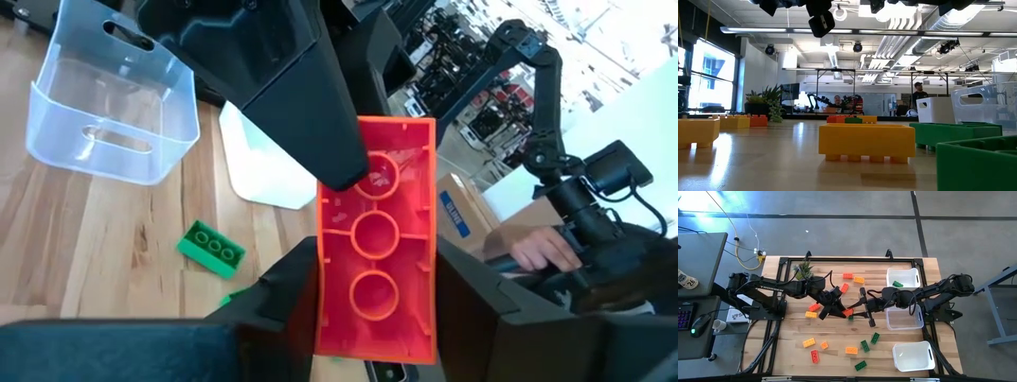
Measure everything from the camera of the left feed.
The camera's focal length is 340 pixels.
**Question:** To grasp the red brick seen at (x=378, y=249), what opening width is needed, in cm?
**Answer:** 3.2 cm

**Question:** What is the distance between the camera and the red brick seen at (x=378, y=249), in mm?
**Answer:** 97 mm

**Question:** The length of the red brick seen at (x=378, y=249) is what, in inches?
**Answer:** 2.6 in

